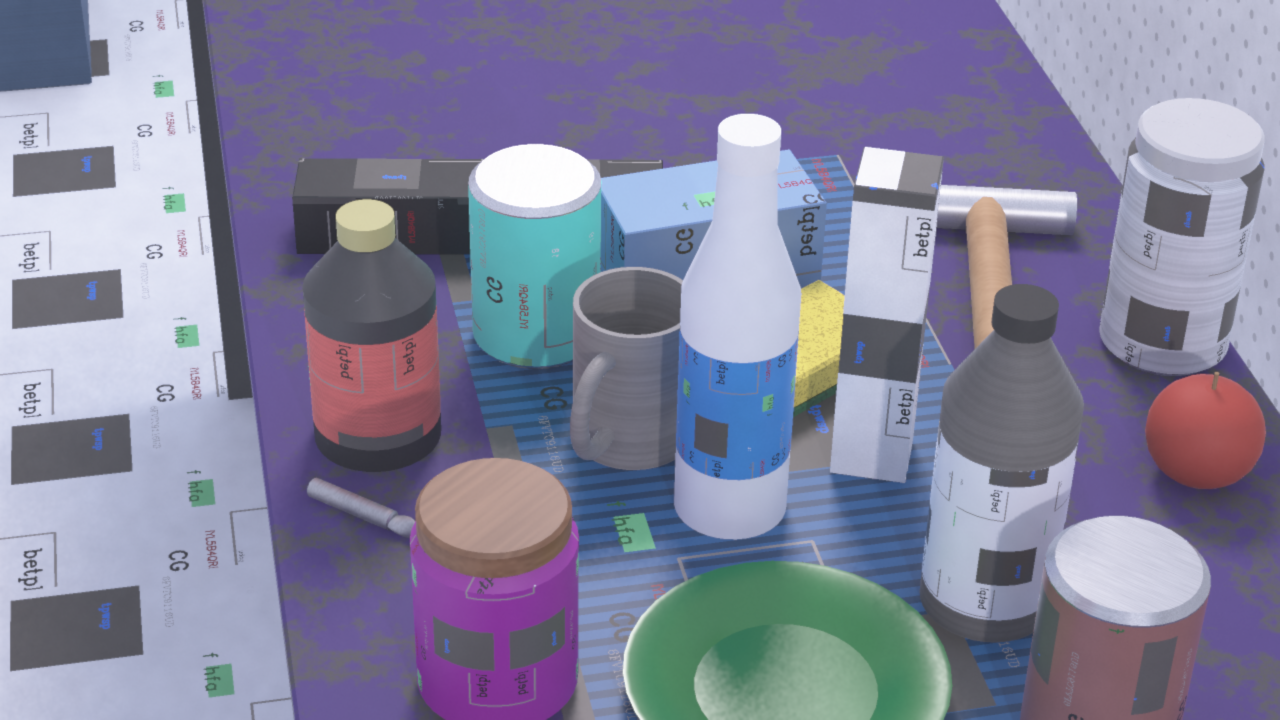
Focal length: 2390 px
Out of the jar at (495, 592) and the mug at (626, 368), which one is the farther away? Reply in plain English.
Checking the jar at (495, 592) against the mug at (626, 368), the farther from the camera turns out to be the mug.
Quick one: how much further out is the point at (484, 317) than the point at (1145, 591)? No need to be exact. Reply in plain English.
From the camera, the point at (484, 317) is more distant than the point at (1145, 591) by 30 centimeters.
Please determine whether the point at (993, 315) is closer to the camera than the can at (531, 251).
Yes.
Any idea how far the point at (967, 637) is from the can at (531, 251)? No need to be exact. Reply in plain English.
The 3D distance between the point at (967, 637) and the can at (531, 251) comes to 32 centimeters.
Depth to the point at (385, 182), please. No need to be exact. Reply in plain English.
The point at (385, 182) is at a depth of 145 centimeters.
